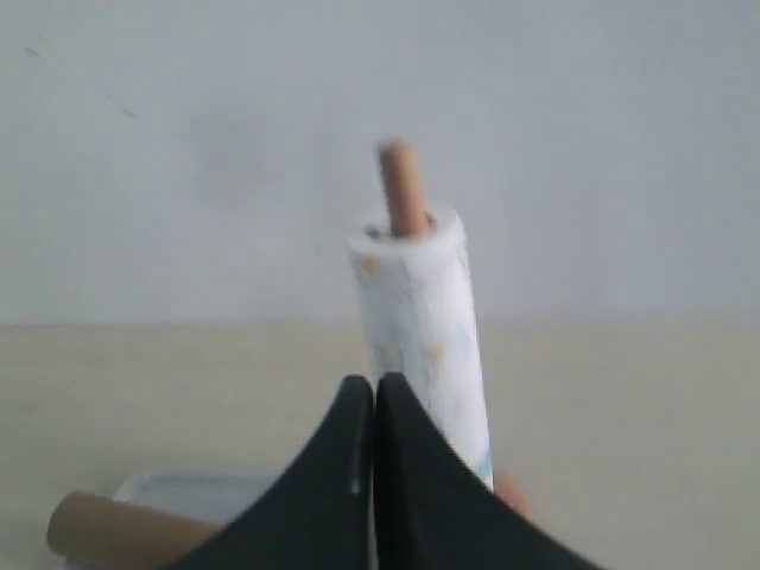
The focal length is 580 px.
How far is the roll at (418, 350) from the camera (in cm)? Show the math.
Actual size ≈ 7.6 cm
Edges: (371, 356), (478, 344)
Apparent size = √((478 - 371)² + (356 - 344)²) = 108 px
Distance from the camera = focal length × actual size / apparent size = 580 × 7.6 / 108 = 40.8 cm
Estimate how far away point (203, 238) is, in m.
0.853
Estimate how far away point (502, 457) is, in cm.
57.0
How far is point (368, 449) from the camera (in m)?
0.092
